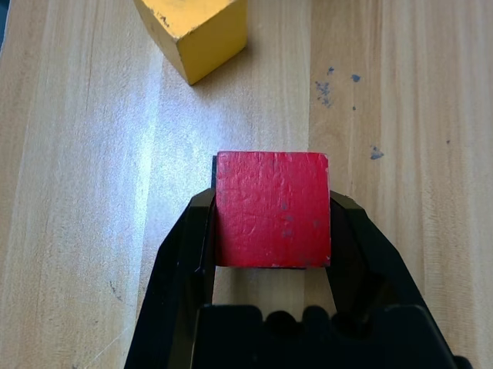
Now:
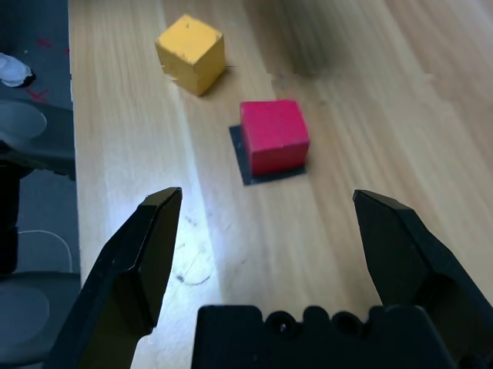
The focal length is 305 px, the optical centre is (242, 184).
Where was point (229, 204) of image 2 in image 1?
hidden
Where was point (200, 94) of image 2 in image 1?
[191, 83]
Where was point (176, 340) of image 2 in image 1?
out of view
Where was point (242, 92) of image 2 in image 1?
[259, 92]
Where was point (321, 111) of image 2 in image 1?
[375, 157]
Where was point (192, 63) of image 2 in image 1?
[176, 37]
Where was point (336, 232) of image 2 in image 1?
hidden
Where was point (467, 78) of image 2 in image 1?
out of view
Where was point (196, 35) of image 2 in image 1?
out of view
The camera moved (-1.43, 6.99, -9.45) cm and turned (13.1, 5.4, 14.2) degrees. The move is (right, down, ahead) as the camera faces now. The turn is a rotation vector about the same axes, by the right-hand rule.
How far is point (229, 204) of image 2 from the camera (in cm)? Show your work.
Same point in image 1: hidden, so can't triangulate
Depth by eye: about 22.5 cm
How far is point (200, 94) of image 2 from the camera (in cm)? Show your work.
Same point in image 1: (191, 83)
Lens distortion: small
With the camera's turn undone = (191, 83) rotated by (-13.1, -5.4, -14.2) degrees = (149, 173)
Disparity in y = 173 - 94 = 79 px
Pixels from centre = 173 - 184 = -11 px
Depth = (focal length * move down - pixels from centre * move ahead) / disparity = (305 * 6.99 - (-11) * (-9.45)) / 79 = (2131.95 - 103.95) / 79 = 2028 / 79 = 25.7 cm
